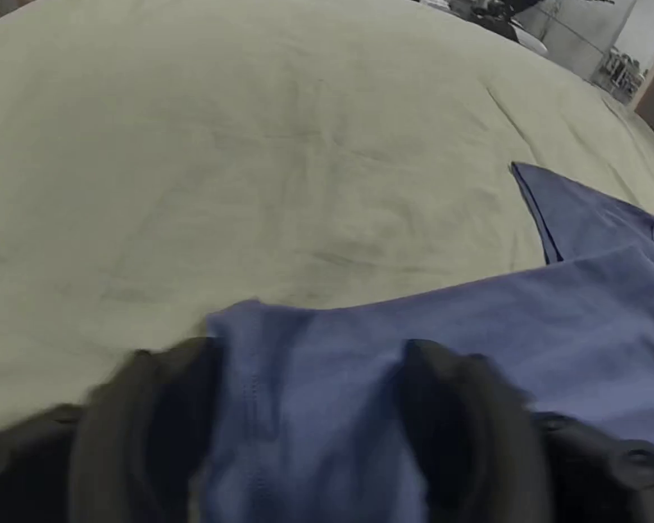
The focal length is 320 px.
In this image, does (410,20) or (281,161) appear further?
(410,20)

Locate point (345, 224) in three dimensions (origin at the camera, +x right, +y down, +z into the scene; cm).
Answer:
(0.9, -1.8, 15.7)

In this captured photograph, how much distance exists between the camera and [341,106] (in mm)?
217

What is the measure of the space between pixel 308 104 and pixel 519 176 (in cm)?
17.9

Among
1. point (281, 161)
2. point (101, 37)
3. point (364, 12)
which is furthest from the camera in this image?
point (364, 12)

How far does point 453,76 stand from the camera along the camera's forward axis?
31.9 cm

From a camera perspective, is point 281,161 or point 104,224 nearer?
point 104,224

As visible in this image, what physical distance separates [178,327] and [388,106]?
0.22 metres

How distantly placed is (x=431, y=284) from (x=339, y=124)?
0.13 meters

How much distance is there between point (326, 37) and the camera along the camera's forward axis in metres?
0.30

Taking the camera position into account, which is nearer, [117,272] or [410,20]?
[117,272]

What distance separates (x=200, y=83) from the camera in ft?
0.66

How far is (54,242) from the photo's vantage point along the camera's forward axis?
0.11 metres

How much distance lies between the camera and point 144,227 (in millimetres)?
131

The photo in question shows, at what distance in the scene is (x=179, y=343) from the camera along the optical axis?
11.1 cm

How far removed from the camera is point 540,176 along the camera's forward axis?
0.750 ft

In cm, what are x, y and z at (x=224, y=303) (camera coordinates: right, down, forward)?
(-4.0, 1.7, 12.3)

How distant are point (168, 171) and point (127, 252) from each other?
0.05 metres

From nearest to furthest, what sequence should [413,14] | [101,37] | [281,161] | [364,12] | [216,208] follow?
[216,208] < [281,161] < [101,37] < [364,12] < [413,14]

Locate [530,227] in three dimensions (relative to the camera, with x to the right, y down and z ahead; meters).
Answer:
(0.140, -0.018, 0.191)

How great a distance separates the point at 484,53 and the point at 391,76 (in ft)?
1.12

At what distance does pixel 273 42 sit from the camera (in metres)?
0.26

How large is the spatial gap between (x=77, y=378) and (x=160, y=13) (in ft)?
1.35
